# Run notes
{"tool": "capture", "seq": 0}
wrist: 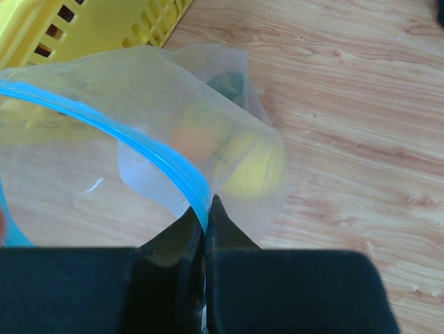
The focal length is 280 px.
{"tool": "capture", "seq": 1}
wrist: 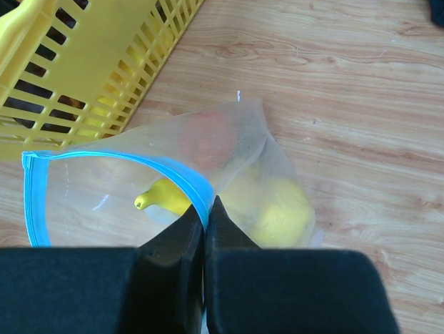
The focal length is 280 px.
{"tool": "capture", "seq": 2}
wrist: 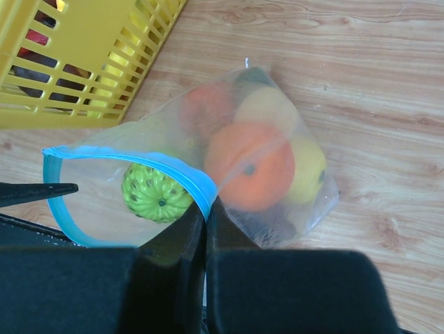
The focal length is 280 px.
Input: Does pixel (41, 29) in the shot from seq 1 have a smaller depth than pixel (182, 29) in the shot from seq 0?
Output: yes
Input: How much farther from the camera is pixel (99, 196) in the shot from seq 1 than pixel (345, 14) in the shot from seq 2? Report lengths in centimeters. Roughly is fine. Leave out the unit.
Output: 5
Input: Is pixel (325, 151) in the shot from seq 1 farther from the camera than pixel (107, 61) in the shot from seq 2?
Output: yes
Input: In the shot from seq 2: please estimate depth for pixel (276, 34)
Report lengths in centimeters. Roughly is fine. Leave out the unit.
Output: 37
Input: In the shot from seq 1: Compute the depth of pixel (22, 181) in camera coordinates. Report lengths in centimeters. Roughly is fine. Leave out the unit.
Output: 43
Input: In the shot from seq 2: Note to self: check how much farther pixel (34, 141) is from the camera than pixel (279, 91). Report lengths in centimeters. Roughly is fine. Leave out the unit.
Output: 9
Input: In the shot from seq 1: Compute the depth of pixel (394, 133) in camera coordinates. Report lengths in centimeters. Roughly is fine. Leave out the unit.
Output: 36
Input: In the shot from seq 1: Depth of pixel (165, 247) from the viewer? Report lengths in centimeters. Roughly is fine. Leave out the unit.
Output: 8
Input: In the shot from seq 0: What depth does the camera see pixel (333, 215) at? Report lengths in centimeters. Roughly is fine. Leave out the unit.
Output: 38
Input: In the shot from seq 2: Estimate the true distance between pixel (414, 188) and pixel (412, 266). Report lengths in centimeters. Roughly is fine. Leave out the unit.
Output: 10
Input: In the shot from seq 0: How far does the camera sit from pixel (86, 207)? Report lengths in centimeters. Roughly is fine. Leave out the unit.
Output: 40
